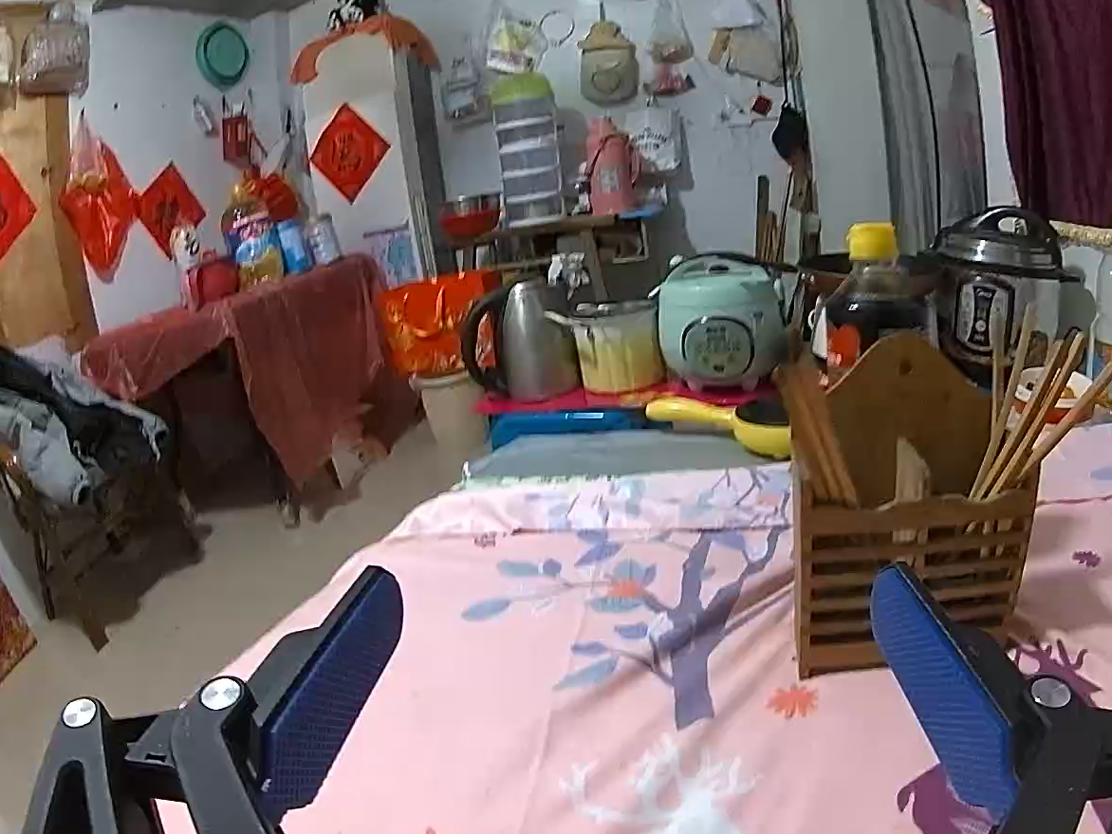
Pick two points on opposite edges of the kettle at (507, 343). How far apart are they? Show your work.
Actual size ≈ 20.1 cm
Edge pixels: (462, 351), (569, 333)
Size in pixels = √((569 − 462)² + (351 − 333)²) = 109 px
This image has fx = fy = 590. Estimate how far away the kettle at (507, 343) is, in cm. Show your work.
Depth = focal length × actual size ÷ size in pixels = 590 × 20.1 ÷ 109 = 108.8 cm
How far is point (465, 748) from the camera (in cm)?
28.5
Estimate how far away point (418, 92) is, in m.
2.160
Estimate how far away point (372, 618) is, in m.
0.097
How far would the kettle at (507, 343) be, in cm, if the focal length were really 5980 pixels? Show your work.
Depth = focal length × actual size ÷ size in pixels = 5980 × 20.1 ÷ 109 = 1102.7 cm
